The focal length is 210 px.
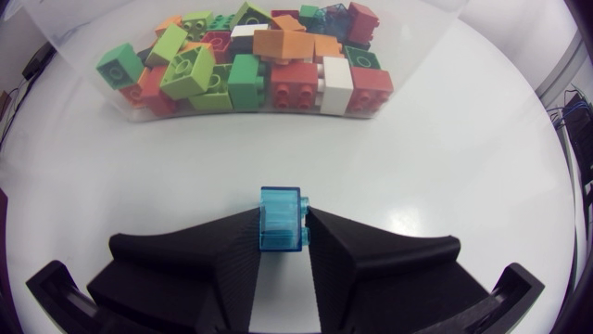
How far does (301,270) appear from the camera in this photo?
0.11 meters

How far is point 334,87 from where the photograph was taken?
12.9 centimetres

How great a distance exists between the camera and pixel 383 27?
0.08 metres

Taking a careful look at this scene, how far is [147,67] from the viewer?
0.325 feet

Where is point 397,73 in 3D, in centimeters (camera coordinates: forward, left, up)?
(11.2, -6.8, 5.1)

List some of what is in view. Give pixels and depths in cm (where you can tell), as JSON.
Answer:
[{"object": "see-through blue brick", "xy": [282, 223]}, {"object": "white table", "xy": [445, 159], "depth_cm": 14.9}]

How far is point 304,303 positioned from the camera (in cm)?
10.4

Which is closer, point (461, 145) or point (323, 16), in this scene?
point (323, 16)

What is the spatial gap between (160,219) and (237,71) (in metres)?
0.11

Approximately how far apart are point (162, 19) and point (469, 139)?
0.881 feet

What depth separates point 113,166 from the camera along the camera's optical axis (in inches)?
5.43

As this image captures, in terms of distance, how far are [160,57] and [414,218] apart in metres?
0.19

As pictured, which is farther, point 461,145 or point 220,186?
point 461,145

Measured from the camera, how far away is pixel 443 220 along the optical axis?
0.412 feet

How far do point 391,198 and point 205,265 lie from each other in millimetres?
133

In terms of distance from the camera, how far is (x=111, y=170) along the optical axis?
0.14 meters

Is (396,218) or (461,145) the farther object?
(461,145)

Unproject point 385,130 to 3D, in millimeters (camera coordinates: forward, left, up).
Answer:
(159, -80, 21)
